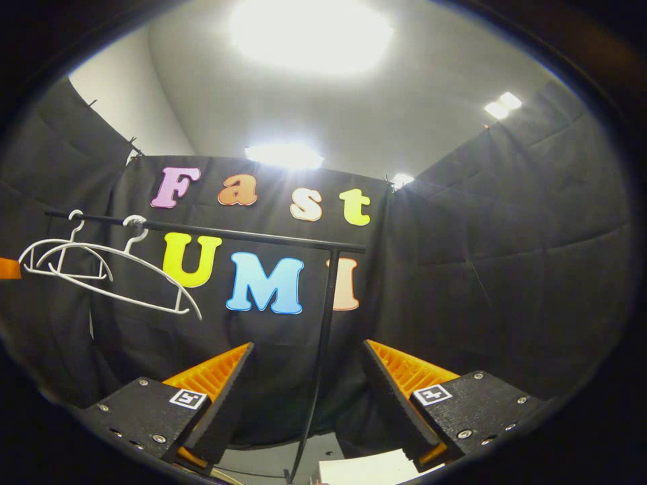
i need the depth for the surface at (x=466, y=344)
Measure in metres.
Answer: 0.505
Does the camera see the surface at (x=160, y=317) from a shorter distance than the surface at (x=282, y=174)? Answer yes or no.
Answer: yes
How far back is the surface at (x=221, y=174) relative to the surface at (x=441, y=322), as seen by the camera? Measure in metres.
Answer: 0.488
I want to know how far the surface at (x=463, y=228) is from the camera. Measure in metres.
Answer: 0.702
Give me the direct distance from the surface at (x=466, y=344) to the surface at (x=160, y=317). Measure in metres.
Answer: 1.195
